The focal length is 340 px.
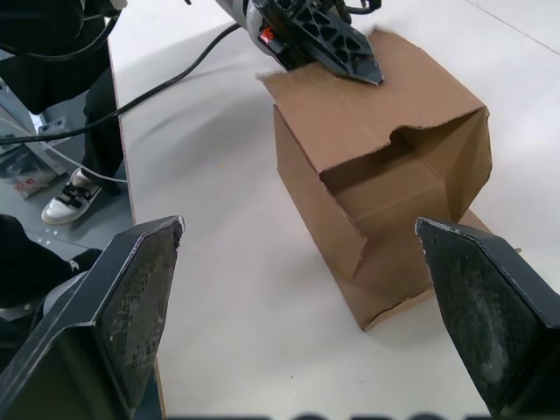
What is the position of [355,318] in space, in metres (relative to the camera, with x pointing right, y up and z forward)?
(0.043, -0.063, 0.197)

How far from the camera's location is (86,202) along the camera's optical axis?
1062mm

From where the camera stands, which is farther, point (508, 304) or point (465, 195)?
point (465, 195)

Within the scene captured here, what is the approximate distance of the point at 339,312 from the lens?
20.1cm

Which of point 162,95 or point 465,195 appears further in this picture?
point 162,95

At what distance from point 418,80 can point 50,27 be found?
234 mm

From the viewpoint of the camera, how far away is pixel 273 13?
0.20 metres

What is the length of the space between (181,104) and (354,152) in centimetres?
22.0

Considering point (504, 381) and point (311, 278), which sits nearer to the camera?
point (504, 381)

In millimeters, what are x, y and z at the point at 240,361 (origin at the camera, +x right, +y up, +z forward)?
(-24, -88, 195)

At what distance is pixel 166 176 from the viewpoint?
0.28 meters

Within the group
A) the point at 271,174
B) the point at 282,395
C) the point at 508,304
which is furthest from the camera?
the point at 271,174

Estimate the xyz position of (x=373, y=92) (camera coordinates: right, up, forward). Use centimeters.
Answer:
(5.0, 6.4, 18.8)

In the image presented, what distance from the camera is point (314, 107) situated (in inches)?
7.34

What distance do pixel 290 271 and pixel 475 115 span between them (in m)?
0.14

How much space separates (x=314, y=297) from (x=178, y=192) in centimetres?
13.9

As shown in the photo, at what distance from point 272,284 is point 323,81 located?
0.13 meters

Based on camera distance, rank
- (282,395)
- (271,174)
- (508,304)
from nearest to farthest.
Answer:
(508,304)
(282,395)
(271,174)

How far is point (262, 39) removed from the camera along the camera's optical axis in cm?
22.0

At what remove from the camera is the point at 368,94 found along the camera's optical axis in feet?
0.61

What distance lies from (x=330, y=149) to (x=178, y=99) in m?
0.22

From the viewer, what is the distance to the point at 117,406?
6.3cm

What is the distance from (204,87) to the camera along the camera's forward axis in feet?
1.08
